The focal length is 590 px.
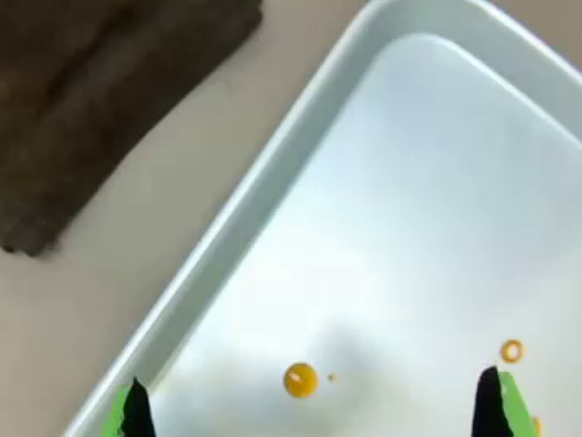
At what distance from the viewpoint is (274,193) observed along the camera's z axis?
24.7cm

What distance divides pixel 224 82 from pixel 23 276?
0.401ft

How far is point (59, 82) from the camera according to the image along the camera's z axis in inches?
9.40

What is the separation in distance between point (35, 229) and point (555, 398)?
0.25 metres

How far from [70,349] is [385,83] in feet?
0.60

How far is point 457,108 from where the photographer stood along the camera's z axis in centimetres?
27.2

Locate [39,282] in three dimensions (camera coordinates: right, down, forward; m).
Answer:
(-0.105, 0.027, 0.234)

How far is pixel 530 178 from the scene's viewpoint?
27.2 centimetres

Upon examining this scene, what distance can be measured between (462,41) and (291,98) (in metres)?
0.09

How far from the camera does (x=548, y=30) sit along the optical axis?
289 mm

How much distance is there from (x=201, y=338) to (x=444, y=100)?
15.5 centimetres

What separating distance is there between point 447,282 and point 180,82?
0.15 metres

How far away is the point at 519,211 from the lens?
26.9 cm

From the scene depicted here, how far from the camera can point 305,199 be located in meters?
0.26

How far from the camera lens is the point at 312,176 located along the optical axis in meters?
0.26

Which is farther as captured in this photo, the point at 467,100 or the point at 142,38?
the point at 467,100

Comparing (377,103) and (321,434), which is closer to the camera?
(321,434)

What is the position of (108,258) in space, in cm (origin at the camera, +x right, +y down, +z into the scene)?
(-7.6, 1.7, 23.9)

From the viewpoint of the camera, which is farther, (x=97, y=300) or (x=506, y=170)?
(x=506, y=170)

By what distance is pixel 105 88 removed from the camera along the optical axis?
242 millimetres

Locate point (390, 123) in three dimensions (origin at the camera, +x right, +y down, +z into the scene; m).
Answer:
(0.046, -0.043, 0.266)
